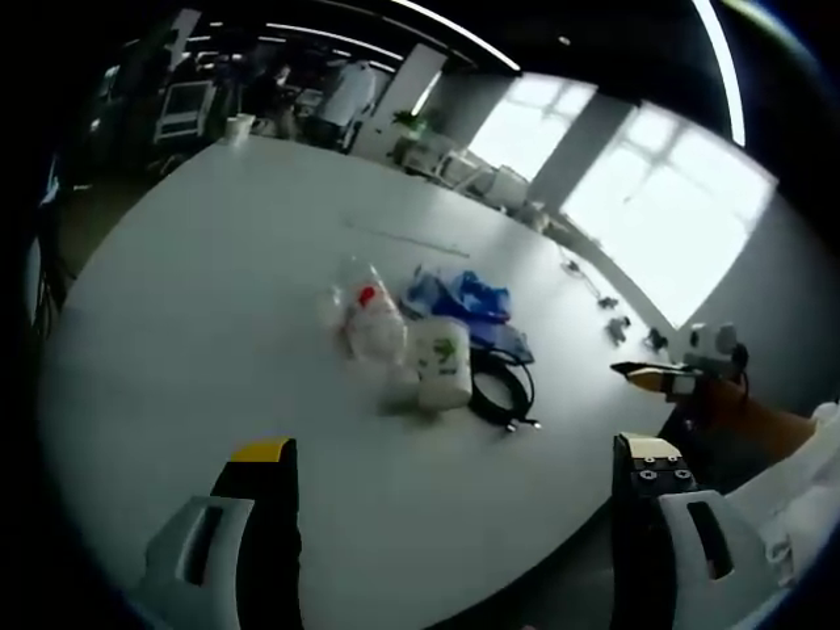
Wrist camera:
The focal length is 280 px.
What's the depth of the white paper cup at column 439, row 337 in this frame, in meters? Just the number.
0.278
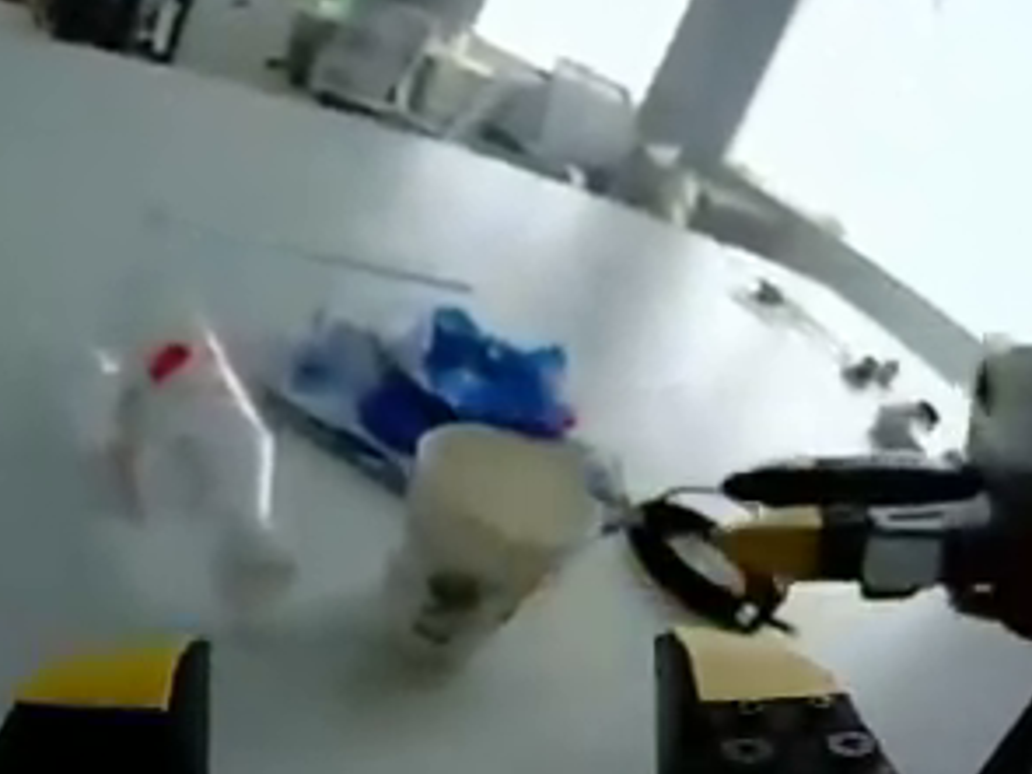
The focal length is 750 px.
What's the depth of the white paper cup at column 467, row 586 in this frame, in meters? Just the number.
0.259
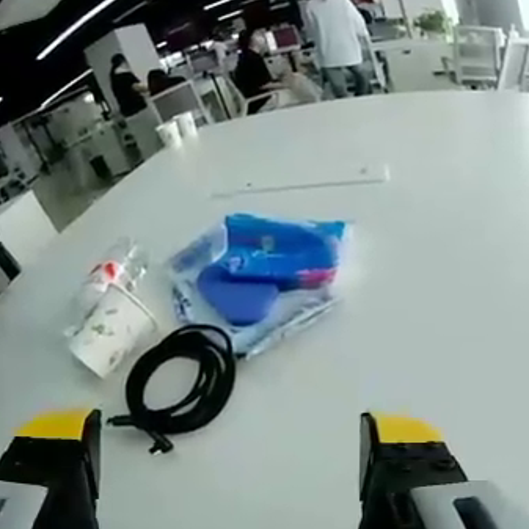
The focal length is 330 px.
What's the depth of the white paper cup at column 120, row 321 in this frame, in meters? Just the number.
0.308
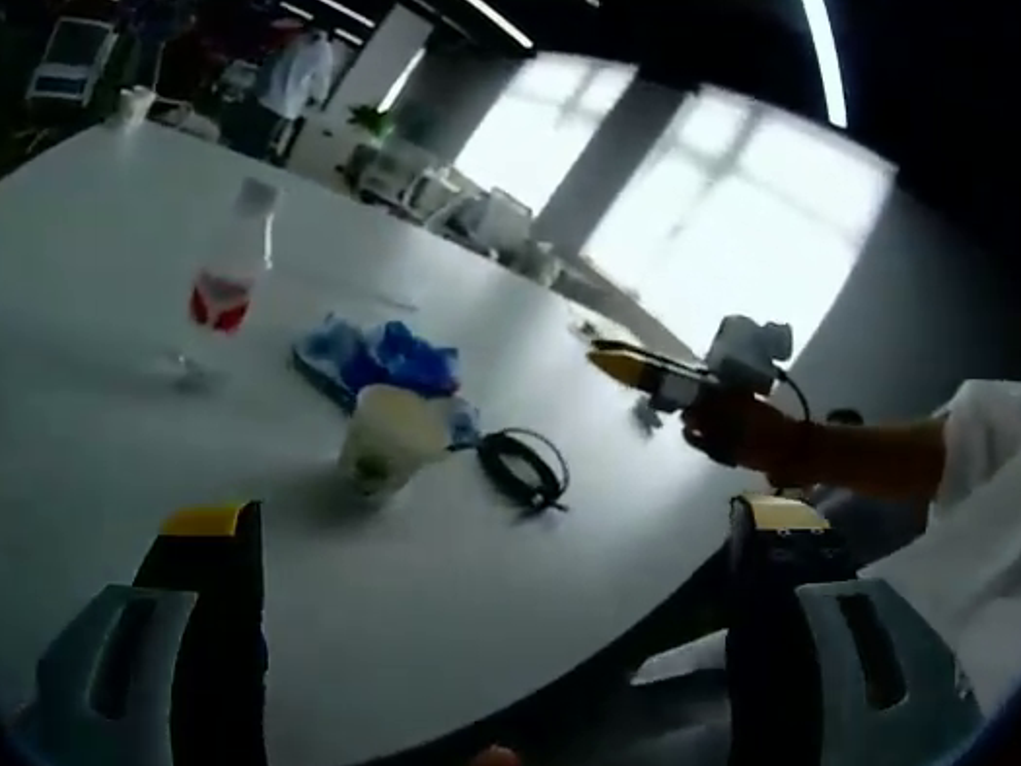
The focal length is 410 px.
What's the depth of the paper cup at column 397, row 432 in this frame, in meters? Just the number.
0.281
